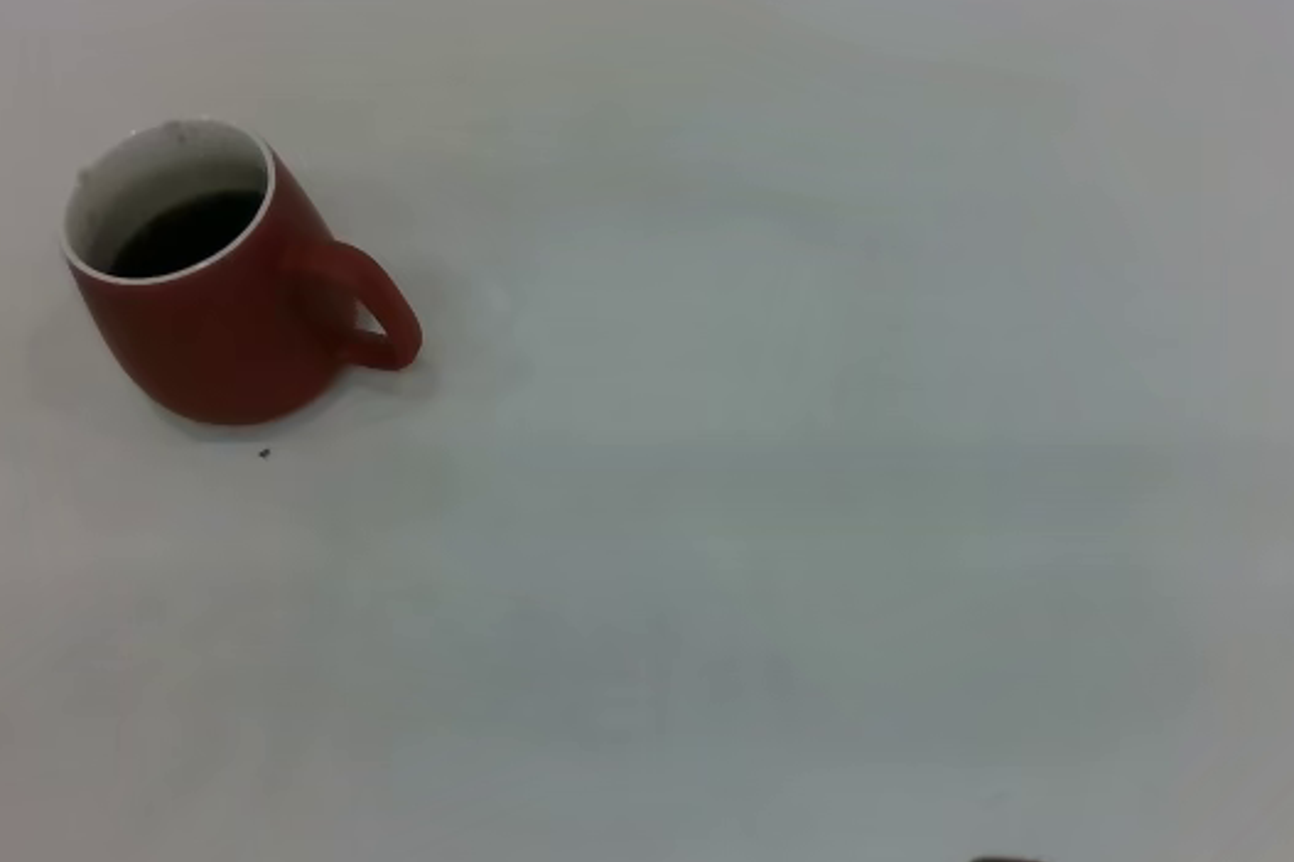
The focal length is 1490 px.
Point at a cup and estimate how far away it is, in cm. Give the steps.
Location: (241, 332)
Endpoints: (129, 375), (311, 207)
Apparent span = sqrt((311 - 129)^2 + (375 - 207)^2) = 248 px
Real span: about 9.6 cm
Distance = focal length * real span / apparent span = 1490 * 9.6 / 248 = 57.7 cm
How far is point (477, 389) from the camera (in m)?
0.591
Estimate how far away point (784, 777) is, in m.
0.501
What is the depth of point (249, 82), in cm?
68.7
